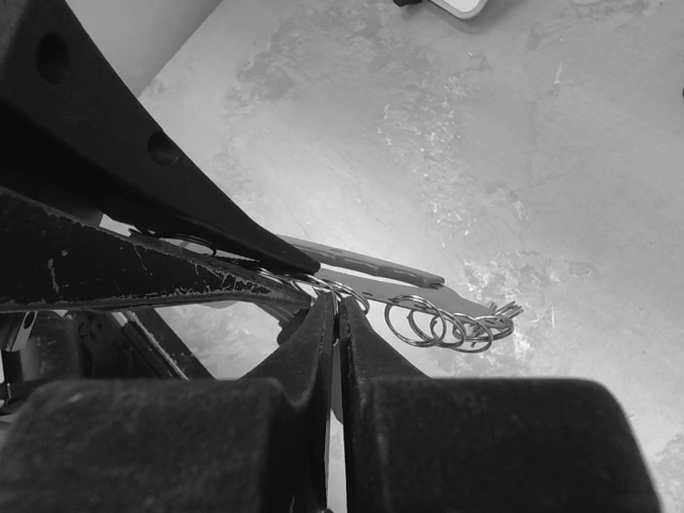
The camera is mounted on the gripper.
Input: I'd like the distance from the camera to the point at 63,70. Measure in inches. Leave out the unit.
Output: 2.8
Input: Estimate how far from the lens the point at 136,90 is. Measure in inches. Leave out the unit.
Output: 22.6
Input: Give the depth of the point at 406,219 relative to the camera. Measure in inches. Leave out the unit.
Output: 17.6
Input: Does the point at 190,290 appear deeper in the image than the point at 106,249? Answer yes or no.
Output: yes
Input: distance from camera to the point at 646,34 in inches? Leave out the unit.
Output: 16.9
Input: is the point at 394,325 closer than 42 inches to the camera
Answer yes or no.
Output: yes
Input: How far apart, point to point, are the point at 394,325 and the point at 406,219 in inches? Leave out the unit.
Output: 4.4
